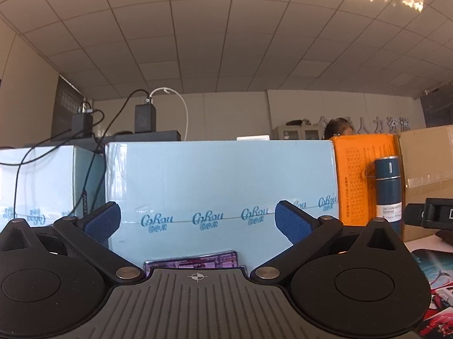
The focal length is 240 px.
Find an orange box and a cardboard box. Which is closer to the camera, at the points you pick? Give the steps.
Orange box: pixel (356, 152), depth ~ 48.2 cm
Cardboard box: pixel (186, 198), depth ~ 40.7 cm
Depths: 40.7 < 48.2
Closer to the camera: cardboard box
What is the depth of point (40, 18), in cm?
192.2
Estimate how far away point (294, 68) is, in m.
3.536
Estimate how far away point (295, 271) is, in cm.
6.2
